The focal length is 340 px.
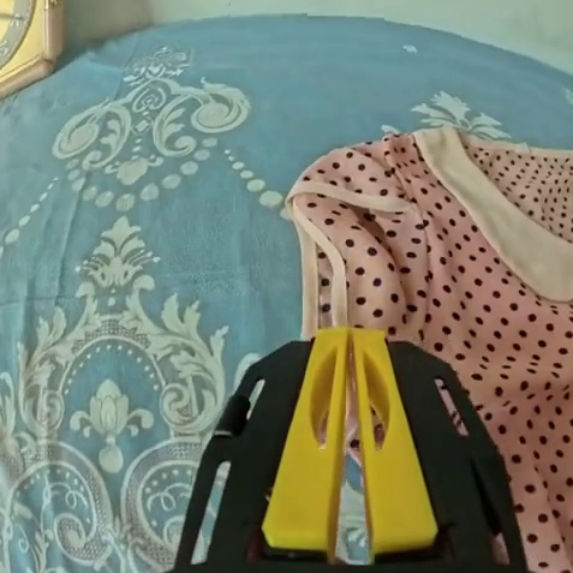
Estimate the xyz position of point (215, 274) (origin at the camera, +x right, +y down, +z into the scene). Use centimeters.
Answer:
(-6.0, -1.1, 28.8)

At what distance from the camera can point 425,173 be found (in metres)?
0.343

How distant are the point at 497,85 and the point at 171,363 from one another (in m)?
0.674

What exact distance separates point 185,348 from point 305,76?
0.409 metres

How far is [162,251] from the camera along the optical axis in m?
0.301

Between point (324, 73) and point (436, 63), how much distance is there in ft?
0.738

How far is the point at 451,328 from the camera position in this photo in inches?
10.00

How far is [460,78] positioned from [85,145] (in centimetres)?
57.6

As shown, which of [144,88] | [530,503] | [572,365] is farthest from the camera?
[144,88]

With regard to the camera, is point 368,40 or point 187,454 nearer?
point 187,454

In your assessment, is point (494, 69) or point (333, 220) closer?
point (333, 220)

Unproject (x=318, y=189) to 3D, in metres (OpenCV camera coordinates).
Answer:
(0.028, -0.090, 0.308)

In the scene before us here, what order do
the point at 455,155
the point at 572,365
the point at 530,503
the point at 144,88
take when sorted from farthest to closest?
1. the point at 144,88
2. the point at 455,155
3. the point at 572,365
4. the point at 530,503

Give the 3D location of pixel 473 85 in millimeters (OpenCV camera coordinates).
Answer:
(297, -359, 473)

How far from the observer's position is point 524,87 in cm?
50.5

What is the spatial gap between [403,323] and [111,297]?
24.6 centimetres

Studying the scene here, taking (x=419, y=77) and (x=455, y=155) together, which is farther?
(x=419, y=77)

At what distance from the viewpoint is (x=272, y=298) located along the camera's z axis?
27.5 centimetres

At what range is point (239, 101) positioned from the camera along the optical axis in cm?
41.4

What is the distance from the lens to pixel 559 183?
360 millimetres

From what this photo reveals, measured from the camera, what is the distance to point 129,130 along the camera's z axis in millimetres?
395

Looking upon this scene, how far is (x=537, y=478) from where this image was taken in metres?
0.181

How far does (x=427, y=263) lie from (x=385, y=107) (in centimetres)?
25.8
